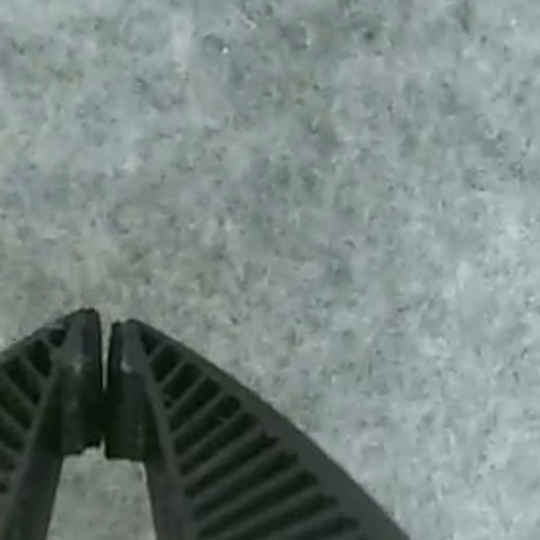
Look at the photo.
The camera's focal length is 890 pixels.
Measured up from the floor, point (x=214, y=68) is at 0.0 cm.
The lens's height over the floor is 13.4 cm.
